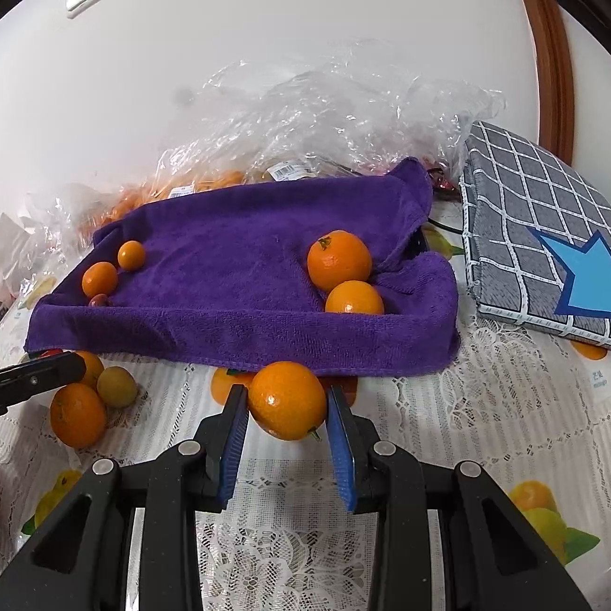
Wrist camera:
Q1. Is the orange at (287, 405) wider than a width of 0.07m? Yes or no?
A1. no

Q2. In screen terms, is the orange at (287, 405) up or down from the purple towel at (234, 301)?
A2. down

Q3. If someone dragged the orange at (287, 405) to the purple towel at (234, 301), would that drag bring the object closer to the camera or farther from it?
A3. farther

